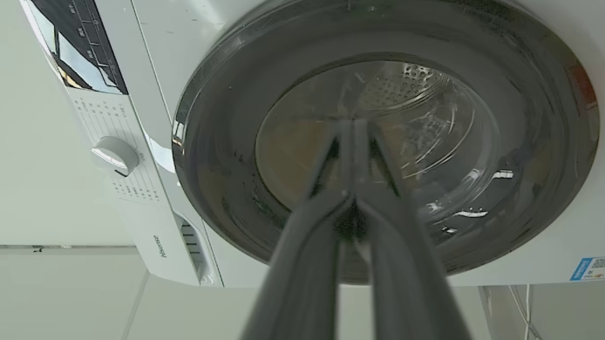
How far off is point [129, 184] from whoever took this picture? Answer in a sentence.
The distance from the camera to point [129, 184] is 62.2 cm.
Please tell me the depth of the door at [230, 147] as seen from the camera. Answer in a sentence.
The door at [230, 147] is at a depth of 51.3 cm.
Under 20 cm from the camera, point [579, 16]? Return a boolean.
false
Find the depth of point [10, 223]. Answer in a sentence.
Point [10, 223] sits 184.5 cm from the camera.
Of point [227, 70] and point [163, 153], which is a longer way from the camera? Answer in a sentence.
Of point [227, 70] and point [163, 153], the one sitting further away is point [163, 153].
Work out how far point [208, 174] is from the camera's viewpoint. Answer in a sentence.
The camera is separated from point [208, 174] by 53.4 cm.
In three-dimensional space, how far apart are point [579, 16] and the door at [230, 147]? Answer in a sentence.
The segment joining point [579, 16] and the door at [230, 147] has a length of 39.8 cm.
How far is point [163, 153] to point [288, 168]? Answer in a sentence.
As the crow flies, point [163, 153] to point [288, 168] is 15.8 cm.
